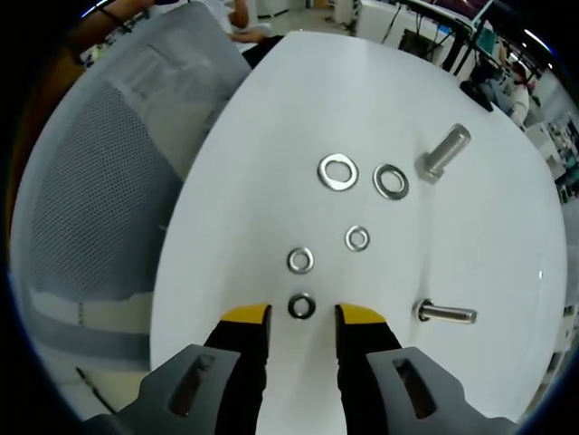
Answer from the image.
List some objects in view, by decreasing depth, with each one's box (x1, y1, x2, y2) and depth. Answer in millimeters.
1. metal washer: [373, 164, 409, 200], 157 mm
2. metal washer: [318, 153, 359, 191], 152 mm
3. silver metal bolt: [415, 124, 471, 184], 143 mm
4. metal washer: [345, 226, 370, 252], 138 mm
5. metal washer: [288, 247, 314, 275], 138 mm

